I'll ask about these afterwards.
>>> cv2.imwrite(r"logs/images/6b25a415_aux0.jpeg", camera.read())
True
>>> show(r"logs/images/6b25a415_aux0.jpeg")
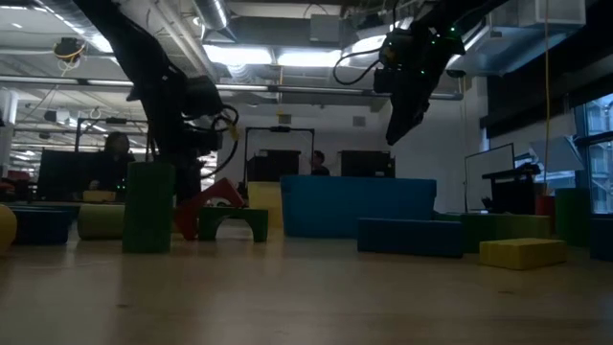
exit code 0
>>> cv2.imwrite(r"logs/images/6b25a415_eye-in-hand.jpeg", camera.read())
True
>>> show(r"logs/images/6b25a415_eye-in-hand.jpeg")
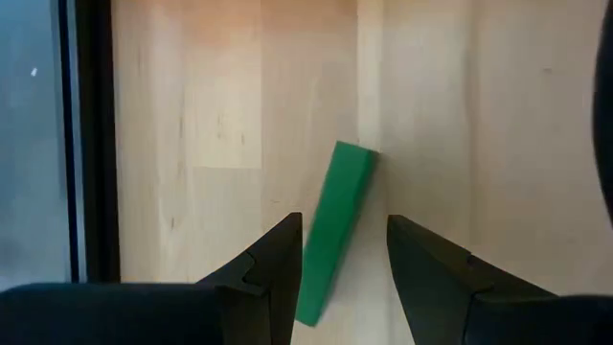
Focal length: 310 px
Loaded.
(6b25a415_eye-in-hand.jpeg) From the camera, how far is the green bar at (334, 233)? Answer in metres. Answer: 0.120
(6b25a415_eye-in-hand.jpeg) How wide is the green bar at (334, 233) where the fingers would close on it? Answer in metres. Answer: 0.016
